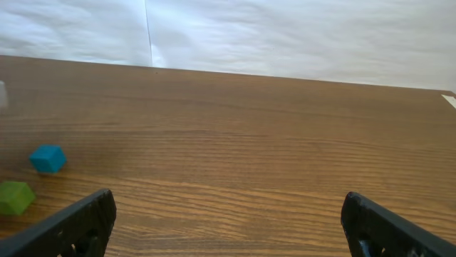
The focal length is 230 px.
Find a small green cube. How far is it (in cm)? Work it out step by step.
Position in the image: (16, 193)
Edge pixels: (17, 182), (17, 214)
Size in pixels = 214 - 182 = 32 px
Actual size ≈ 3.6 cm
Distance = focal length * actual size / size in pixels = 230 * 3.6 / 32 = 25.9 cm
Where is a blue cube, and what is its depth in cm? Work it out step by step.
Position in the image: (48, 159)
Edge pixels: (37, 169), (60, 148)
Size in pixels = sqrt((60 - 37)^2 + (169 - 148)^2) = 31 px
Actual size ≈ 4.0 cm
Distance = focal length * actual size / size in pixels = 230 * 4.0 / 31 = 29.7 cm
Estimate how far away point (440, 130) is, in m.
0.45
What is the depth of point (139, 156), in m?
0.35
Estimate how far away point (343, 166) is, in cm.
35.4
